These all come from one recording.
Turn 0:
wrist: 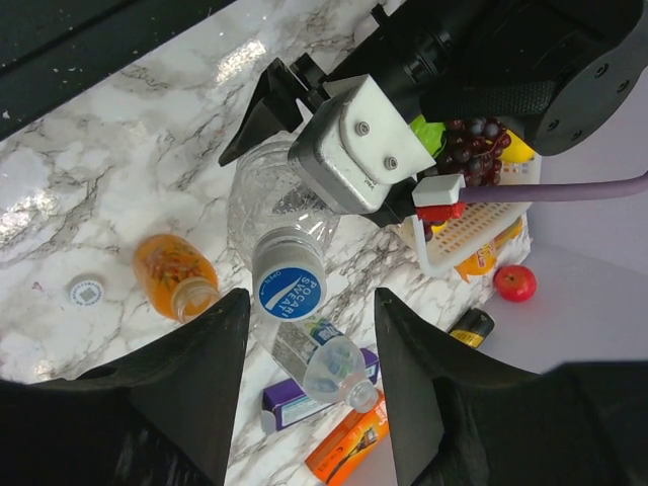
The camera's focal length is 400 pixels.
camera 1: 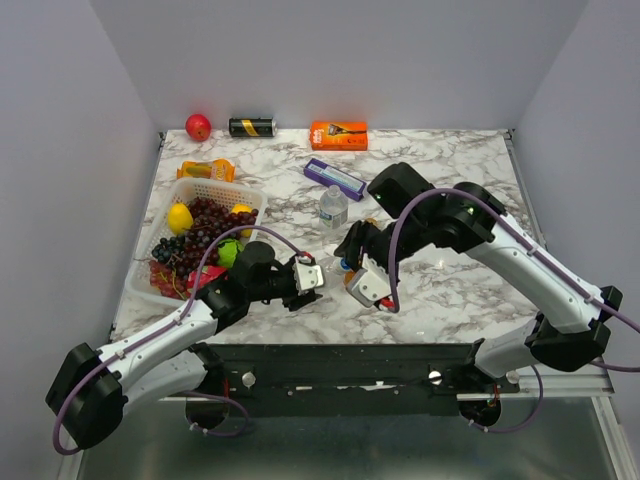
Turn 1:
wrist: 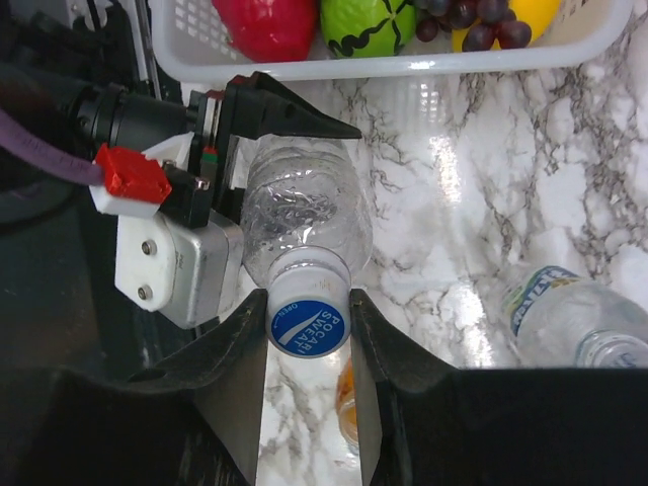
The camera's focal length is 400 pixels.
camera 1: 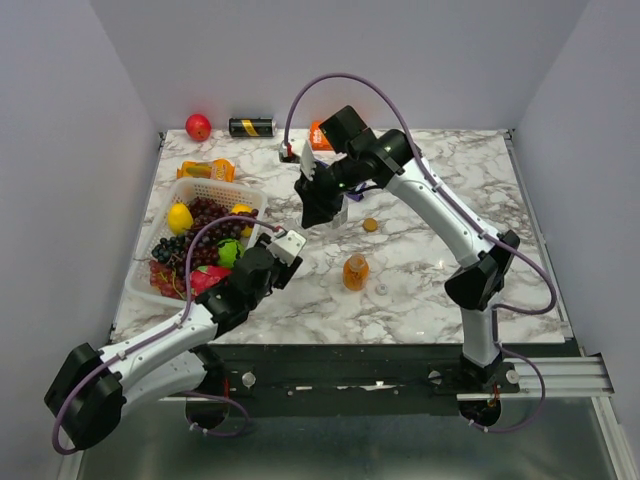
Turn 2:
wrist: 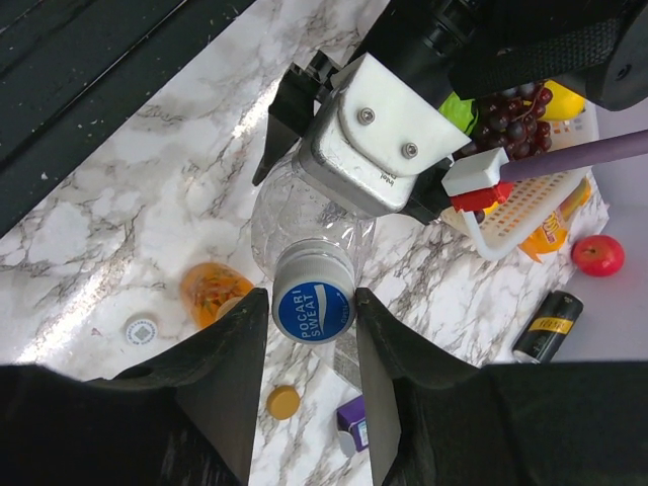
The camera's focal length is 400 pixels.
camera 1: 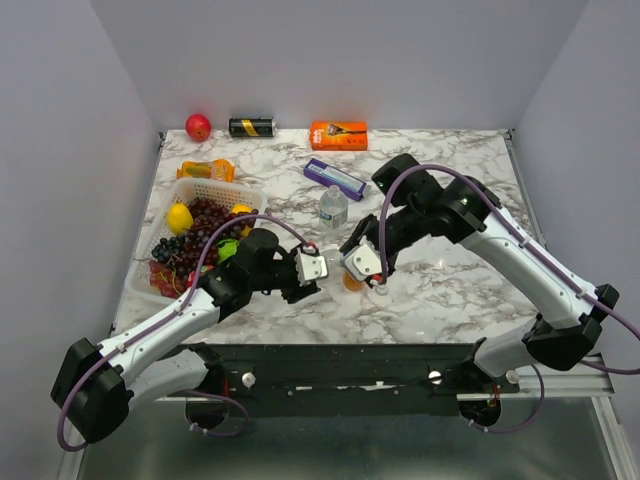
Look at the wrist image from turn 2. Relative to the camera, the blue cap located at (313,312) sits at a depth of 141 mm.
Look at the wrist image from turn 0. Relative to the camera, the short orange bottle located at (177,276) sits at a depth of 339 mm.
